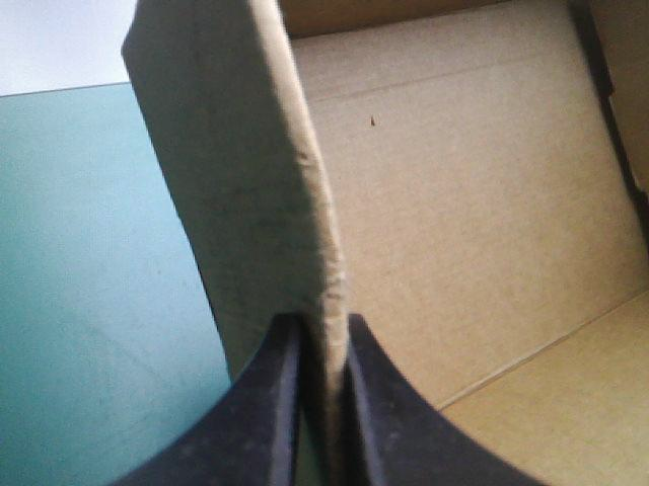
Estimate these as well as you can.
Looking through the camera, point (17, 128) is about 44.2 cm away.
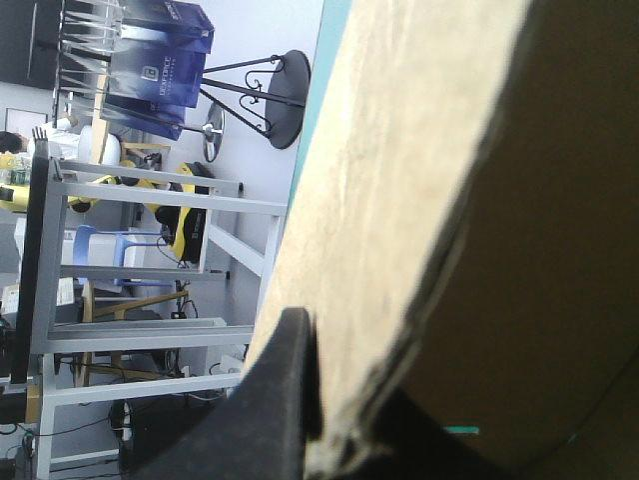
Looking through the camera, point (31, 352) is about 191.3 cm away.
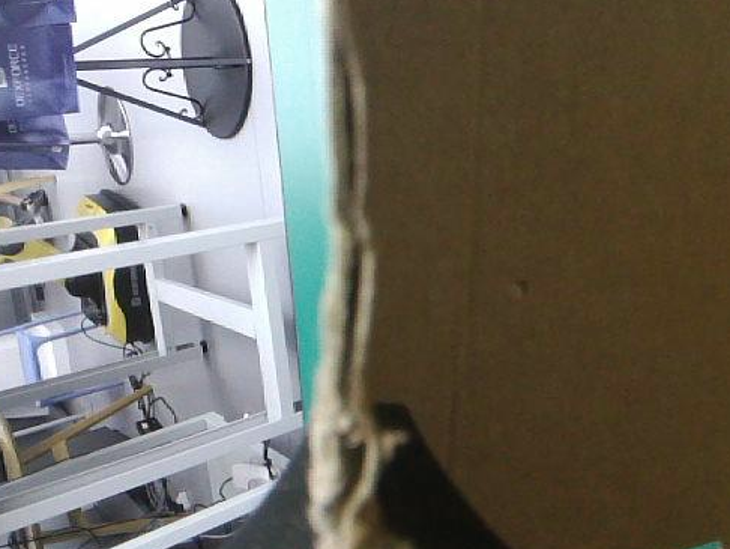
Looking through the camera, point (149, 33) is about 322.2 cm away.
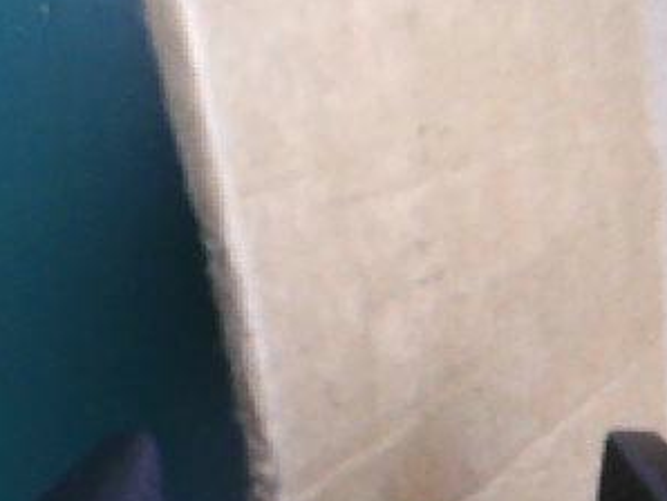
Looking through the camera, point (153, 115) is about 20.8 cm away.
